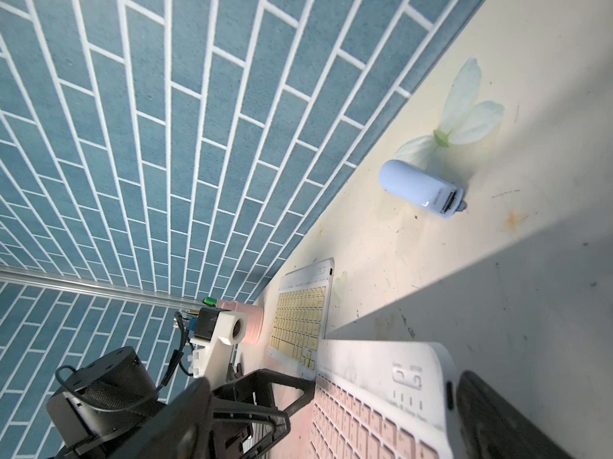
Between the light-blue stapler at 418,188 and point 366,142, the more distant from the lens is point 366,142.
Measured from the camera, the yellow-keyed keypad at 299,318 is 41.8 cm away.
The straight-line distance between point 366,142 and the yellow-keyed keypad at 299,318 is 27.5 cm.
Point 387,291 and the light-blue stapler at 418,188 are 9.5 cm apart.
